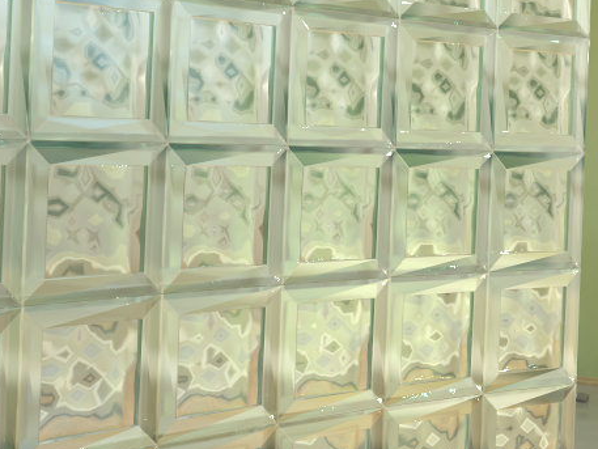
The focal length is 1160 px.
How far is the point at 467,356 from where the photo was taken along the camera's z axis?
6.23 feet

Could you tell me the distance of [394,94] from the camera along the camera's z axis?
178cm

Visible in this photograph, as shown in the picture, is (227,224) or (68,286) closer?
(68,286)

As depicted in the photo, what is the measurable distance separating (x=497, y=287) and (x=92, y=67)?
784mm

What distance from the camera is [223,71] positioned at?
63.3 inches

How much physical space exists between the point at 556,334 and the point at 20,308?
943 millimetres

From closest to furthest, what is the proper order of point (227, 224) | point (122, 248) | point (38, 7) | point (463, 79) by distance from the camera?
1. point (38, 7)
2. point (122, 248)
3. point (227, 224)
4. point (463, 79)

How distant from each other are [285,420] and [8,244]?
0.51 metres

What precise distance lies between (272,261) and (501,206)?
0.44 meters

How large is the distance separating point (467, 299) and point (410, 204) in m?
0.20

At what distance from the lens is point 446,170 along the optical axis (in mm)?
1845

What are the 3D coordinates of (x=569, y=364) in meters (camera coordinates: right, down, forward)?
(0.47, 0.24, 2.00)

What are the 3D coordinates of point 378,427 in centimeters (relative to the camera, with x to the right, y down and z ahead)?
(12, 31, 182)

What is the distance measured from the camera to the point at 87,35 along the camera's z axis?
58.1 inches

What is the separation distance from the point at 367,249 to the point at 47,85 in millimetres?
567

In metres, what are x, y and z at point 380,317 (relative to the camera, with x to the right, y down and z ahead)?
(0.13, 0.14, 1.80)

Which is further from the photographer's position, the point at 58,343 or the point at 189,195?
the point at 189,195

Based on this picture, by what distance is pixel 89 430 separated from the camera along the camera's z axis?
60.4 inches

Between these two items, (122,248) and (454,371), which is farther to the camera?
(454,371)

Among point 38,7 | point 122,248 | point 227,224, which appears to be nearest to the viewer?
point 38,7

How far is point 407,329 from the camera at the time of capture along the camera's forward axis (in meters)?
1.83

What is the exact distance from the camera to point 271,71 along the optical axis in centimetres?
166

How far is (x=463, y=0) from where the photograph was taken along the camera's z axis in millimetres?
1832
